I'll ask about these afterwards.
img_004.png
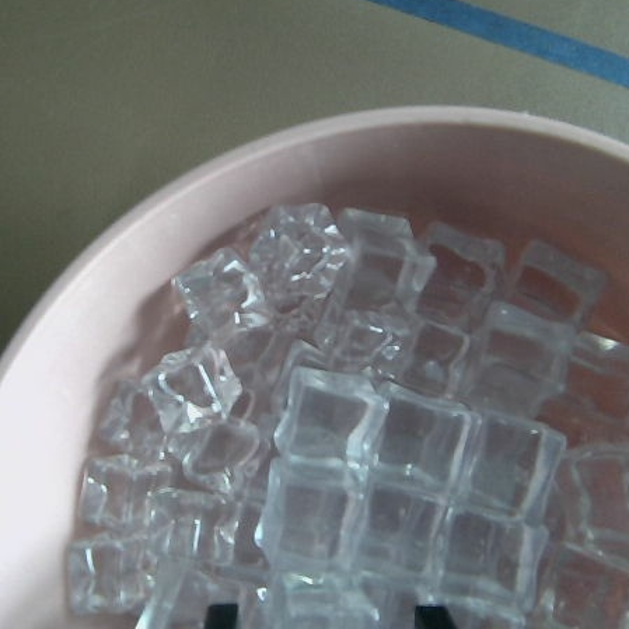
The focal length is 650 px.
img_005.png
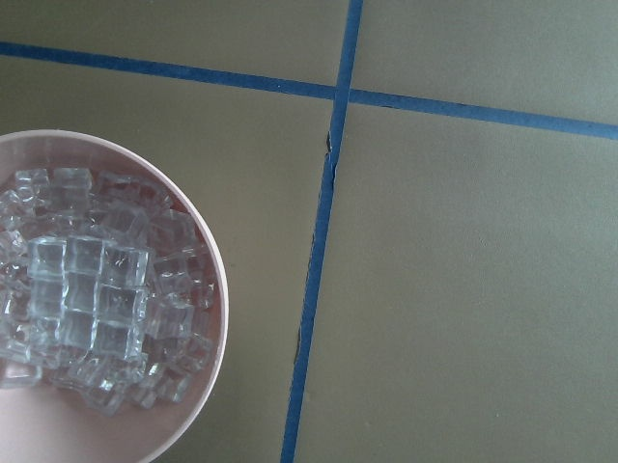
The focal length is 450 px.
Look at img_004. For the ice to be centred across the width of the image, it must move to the left.
